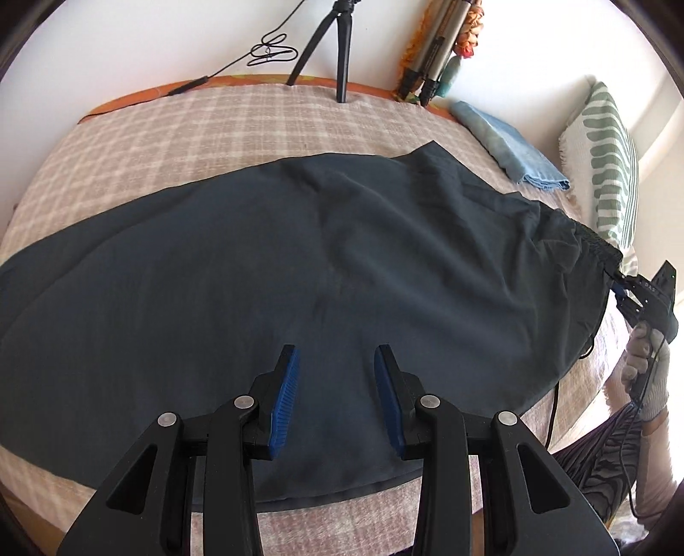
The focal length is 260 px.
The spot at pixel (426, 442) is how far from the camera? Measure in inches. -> 2.4 inches
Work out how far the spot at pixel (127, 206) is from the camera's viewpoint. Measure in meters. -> 0.159 meters
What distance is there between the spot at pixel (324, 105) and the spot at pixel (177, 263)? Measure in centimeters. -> 30.0 centimeters
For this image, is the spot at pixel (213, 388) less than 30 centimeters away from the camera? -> yep
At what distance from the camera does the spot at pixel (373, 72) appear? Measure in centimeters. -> 39.1 centimeters
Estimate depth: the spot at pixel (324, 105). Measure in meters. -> 0.308 meters
